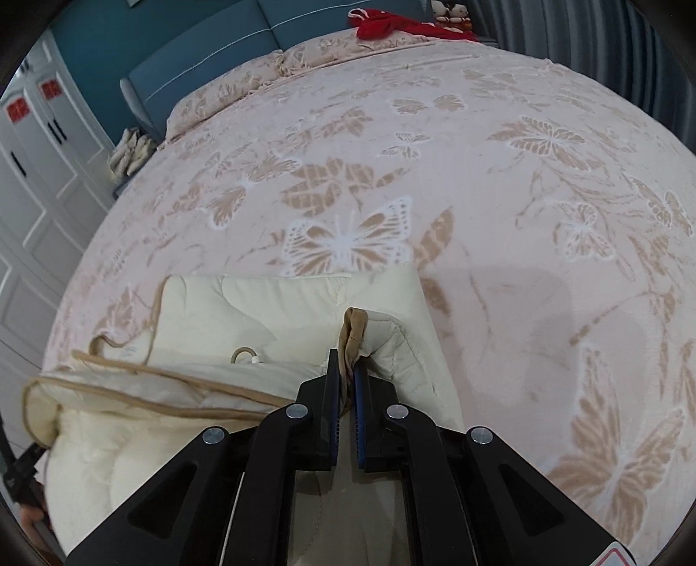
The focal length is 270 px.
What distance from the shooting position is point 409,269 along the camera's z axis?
0.517ft

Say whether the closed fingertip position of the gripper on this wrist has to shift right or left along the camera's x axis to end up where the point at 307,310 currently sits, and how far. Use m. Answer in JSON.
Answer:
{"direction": "left", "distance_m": 0.027}

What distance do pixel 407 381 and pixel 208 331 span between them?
0.488 ft

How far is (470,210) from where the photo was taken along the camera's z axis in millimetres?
181

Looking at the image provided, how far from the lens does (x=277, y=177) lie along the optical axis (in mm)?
297

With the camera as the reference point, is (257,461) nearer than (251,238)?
Yes

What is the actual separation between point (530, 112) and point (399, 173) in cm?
26.3

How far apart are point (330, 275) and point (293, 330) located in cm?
4.4

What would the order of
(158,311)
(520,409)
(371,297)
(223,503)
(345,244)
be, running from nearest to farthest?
(223,503) → (520,409) → (371,297) → (345,244) → (158,311)

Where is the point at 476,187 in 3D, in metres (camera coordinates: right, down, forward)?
(0.105, -0.085, 0.193)

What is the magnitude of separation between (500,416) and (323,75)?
0.994m

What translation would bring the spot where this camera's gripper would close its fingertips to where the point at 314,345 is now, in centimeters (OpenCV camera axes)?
(-2.1, -0.5, 2.4)

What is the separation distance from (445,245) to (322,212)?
11.1cm

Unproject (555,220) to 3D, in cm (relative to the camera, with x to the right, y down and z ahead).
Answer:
(15.3, -5.2, 15.2)

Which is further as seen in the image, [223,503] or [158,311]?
[158,311]

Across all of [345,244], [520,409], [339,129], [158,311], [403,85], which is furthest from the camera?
[403,85]

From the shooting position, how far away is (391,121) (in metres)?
0.309

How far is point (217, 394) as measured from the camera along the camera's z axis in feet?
0.467

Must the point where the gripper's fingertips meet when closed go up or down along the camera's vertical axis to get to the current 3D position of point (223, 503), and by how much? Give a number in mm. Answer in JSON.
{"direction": "down", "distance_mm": 19}

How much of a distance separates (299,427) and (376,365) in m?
0.058

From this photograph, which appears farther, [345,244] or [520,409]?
[345,244]

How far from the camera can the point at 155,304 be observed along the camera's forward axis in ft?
0.777

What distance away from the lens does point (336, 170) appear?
0.265 metres

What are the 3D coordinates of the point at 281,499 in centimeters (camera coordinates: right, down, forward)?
(-1.5, 4.6, 4.5)

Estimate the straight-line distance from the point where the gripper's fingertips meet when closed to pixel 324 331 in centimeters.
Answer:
3.4

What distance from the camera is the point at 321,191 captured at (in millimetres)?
248

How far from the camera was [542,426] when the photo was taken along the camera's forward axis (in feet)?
0.302
